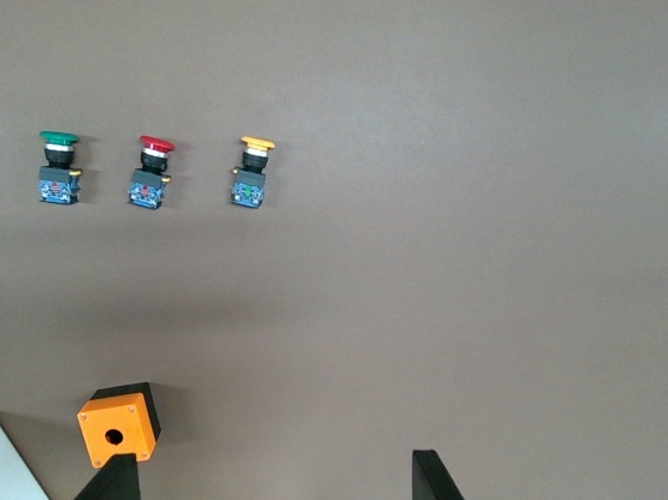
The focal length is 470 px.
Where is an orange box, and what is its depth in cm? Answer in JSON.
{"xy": [117, 420], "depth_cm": 55.9}
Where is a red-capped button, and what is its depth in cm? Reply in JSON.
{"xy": [152, 143], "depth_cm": 51.5}
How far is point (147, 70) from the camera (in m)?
0.522
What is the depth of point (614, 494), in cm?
71.4
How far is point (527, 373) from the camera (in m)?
0.651
